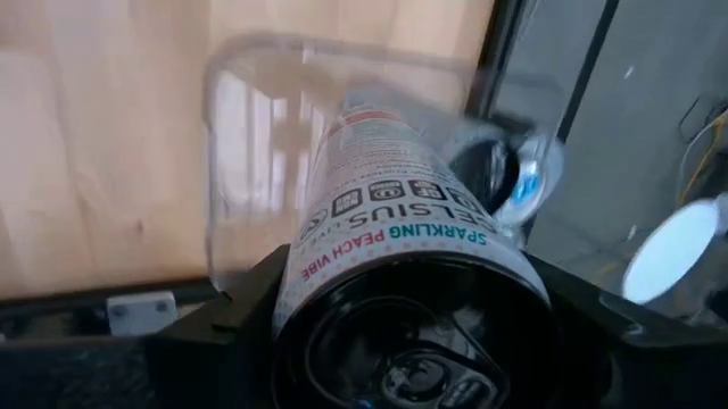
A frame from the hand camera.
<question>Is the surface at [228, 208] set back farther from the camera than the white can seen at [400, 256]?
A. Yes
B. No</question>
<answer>A.</answer>
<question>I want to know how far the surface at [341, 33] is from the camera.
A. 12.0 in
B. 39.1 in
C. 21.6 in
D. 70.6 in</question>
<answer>A.</answer>
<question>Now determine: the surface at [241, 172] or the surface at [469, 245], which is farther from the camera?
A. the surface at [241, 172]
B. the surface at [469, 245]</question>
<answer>A.</answer>
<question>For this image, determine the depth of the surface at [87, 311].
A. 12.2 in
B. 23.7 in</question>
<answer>A.</answer>
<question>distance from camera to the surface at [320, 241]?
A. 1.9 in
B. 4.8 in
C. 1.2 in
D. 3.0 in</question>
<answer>D.</answer>
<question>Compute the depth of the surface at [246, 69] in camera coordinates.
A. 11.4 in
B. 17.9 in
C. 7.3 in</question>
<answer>A.</answer>
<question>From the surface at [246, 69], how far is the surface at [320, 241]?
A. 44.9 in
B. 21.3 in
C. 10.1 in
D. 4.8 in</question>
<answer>C.</answer>
